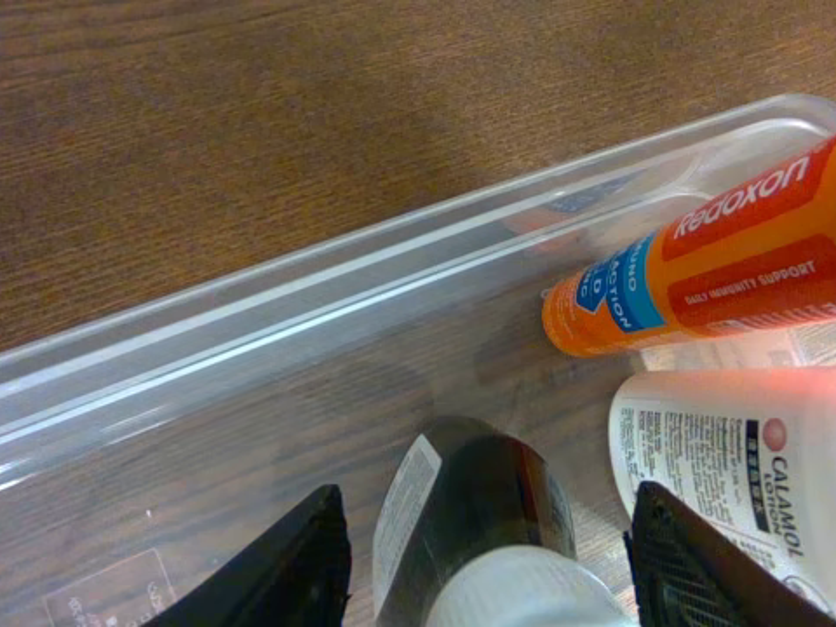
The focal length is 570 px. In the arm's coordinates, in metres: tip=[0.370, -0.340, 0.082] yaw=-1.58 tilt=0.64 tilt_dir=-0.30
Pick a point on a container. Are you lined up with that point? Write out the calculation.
Container: pixel (141, 434)
Going straight down, the gripper lands at: (431, 460)
Error right in the image ≈ -0.085 m
Error up in the image ≈ 0.007 m
Image right, in the arm's axes = (cos(yaw), sin(yaw)) = (cos(-1.58), sin(-1.58)) = (-0.009, -1.000)
Image up, in the arm's axes = (-sin(yaw), cos(yaw)) = (1.000, -0.009)
Move = error right · image right + error up · image up = -0.085 · (-0.009, -1.000) + 0.007 · (1.000, -0.009) = (0.008, 0.085) m
Target = tip + move = (0.370, -0.340) + (0.008, 0.085) = (0.378, -0.255) m
Distance to move = √(0.008² + 0.085²) = 0.085 m
Lined up (within 0.02 m)? 0.085 ≥ 0.02, so no
